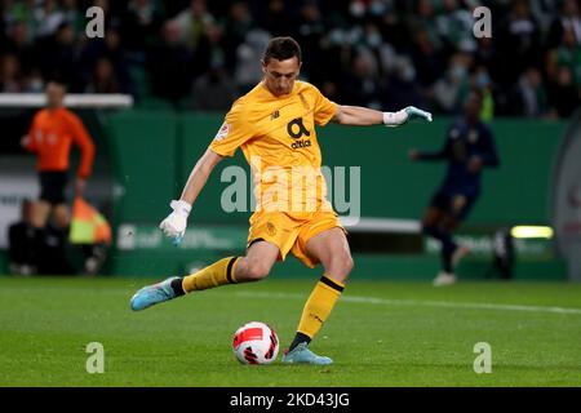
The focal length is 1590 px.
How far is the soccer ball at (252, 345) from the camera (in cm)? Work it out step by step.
Endpoints: (232, 343), (279, 343)
Physical size ≈ 30.1 cm
Size in pixels = 279 - 232 = 47 px
Distance = focal length * physical size / size in pixels = 1590 * 30.1 / 47 = 1018.3 cm
